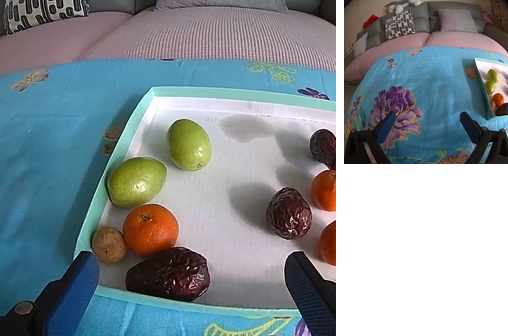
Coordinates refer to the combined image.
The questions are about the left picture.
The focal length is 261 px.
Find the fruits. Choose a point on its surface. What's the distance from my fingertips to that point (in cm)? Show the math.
Where the fingertips would meet: pixel (192, 256), depth ~ 12.9 cm
Fruits: pixel (151, 230), depth ~ 16.8 cm
Forward = object depth - fingertip depth = 16.8 - 12.9 = 3.9 cm
Right of the fingertips ~ -2.6 cm
Down from the fingertips ~ -0.6 cm
Straight-line distance = sqrt(forward**2 + right**2 + down**2) = sqrt(3.9**2 + (-2.6)**2 + (-0.6)**2) = 4.7 cm
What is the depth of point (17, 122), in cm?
31.5
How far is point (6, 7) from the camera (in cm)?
64.9
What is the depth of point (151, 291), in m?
0.15
